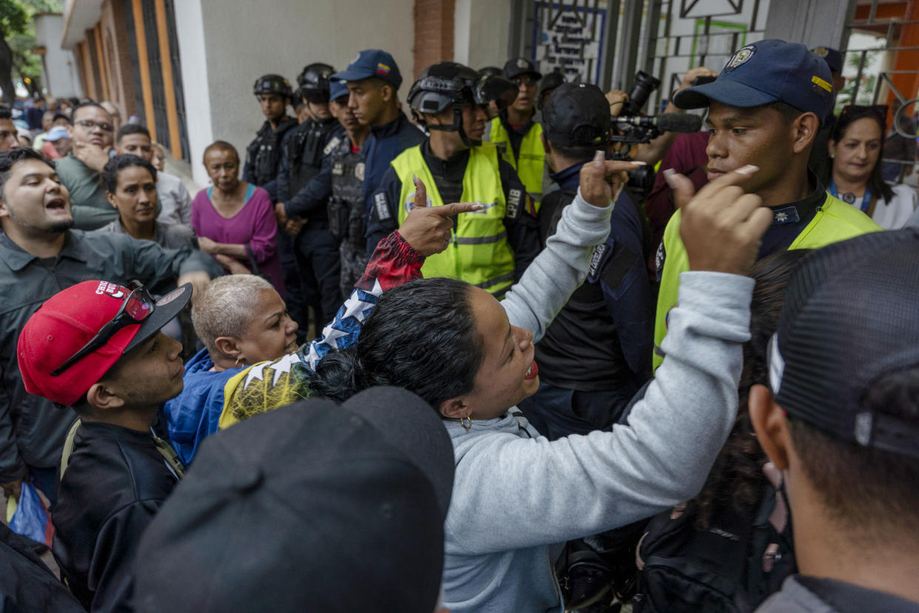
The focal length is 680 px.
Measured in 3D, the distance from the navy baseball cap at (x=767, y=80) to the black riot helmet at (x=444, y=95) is 87 centimetres.
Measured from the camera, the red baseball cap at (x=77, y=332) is 102 centimetres away.
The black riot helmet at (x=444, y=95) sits 173 centimetres from the camera.
